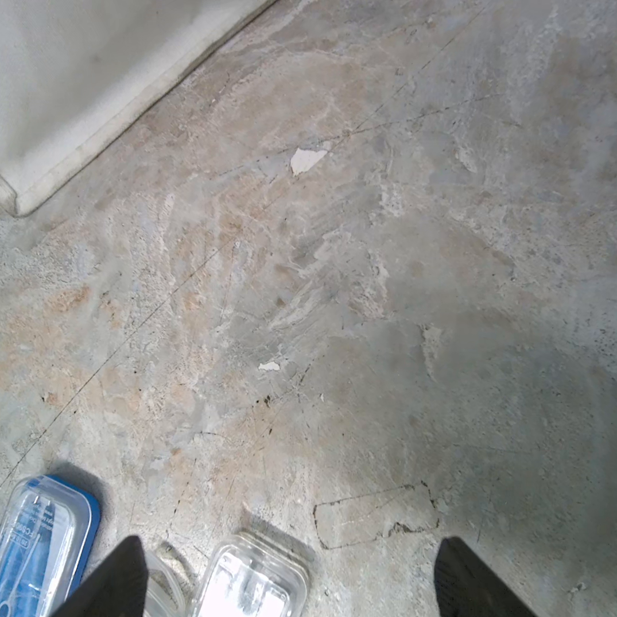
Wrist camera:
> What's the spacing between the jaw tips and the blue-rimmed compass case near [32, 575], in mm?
177 mm
